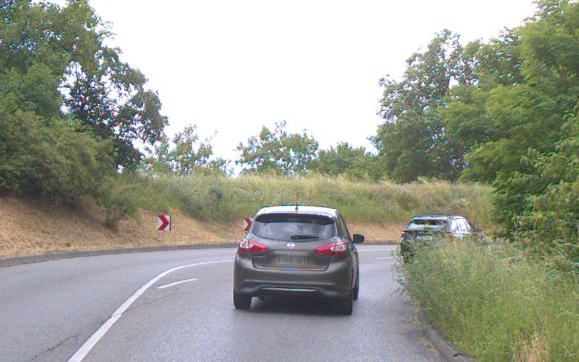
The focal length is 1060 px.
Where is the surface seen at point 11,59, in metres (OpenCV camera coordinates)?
(-10.21, -4.24, 38.64)

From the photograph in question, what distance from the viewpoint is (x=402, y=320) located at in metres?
15.1

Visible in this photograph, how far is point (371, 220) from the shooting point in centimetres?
5542

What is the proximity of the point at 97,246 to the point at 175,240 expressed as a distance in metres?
8.70

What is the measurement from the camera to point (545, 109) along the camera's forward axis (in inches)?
646

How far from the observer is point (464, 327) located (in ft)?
37.6

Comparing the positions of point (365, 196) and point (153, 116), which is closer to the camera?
point (153, 116)

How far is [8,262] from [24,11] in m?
16.3

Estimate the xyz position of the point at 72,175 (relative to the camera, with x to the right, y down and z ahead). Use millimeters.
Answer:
(-7162, -182, 34661)

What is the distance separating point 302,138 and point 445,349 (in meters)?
68.5

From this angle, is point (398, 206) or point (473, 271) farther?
point (398, 206)

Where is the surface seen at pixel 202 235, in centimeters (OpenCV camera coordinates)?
(-351, 206, 4253)

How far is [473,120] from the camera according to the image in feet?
79.1

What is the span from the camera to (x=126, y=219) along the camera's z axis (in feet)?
121

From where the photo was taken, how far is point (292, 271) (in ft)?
48.7

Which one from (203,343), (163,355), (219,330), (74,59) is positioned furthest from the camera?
(74,59)

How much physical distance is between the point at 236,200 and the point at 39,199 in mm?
14872

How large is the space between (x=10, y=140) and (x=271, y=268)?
19.9 meters

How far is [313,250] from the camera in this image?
49.1ft

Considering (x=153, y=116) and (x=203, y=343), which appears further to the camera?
(x=153, y=116)

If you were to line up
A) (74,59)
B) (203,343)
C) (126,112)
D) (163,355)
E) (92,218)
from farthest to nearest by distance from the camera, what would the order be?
(126,112), (74,59), (92,218), (203,343), (163,355)

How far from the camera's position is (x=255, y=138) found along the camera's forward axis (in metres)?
79.9

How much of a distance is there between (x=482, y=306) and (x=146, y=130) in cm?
3471
